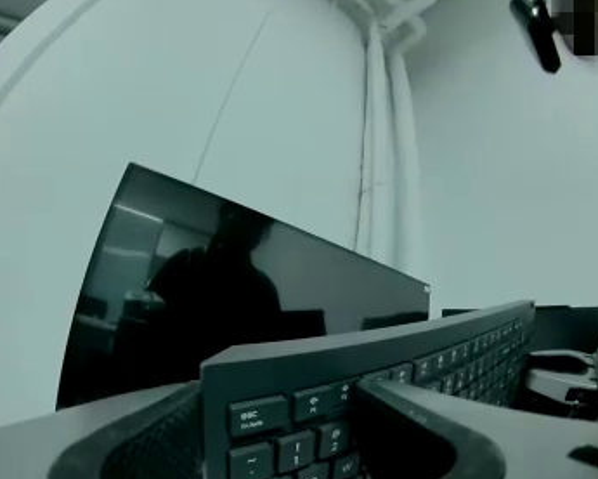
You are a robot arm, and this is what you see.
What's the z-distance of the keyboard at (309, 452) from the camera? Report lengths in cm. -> about 7.9 cm
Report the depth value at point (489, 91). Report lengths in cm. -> about 108.6 cm
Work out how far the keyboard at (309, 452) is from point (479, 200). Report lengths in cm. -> about 119.6 cm
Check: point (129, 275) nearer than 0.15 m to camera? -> nope
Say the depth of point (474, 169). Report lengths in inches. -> about 41.1 in
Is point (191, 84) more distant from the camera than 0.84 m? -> nope
